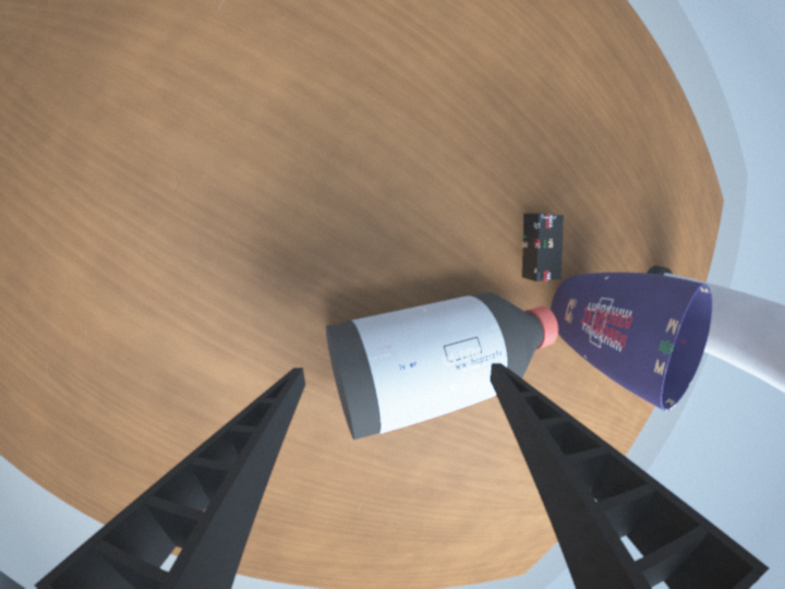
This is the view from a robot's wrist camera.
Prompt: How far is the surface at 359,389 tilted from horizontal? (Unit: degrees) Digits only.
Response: 20

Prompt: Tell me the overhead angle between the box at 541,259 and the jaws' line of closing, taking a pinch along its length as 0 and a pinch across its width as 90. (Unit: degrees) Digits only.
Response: 90

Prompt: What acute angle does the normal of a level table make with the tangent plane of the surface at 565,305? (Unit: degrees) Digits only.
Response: 14

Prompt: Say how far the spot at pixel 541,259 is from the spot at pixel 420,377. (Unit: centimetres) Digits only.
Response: 13.9

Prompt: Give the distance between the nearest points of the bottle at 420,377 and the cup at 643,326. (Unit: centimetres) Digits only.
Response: 2.9

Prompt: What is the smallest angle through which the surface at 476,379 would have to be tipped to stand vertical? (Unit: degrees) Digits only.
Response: 89

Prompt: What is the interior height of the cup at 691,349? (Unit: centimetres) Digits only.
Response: 12.1

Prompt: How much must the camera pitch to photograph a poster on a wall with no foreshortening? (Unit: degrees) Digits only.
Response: 68

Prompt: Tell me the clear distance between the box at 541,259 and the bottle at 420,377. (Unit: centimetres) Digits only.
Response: 1.9

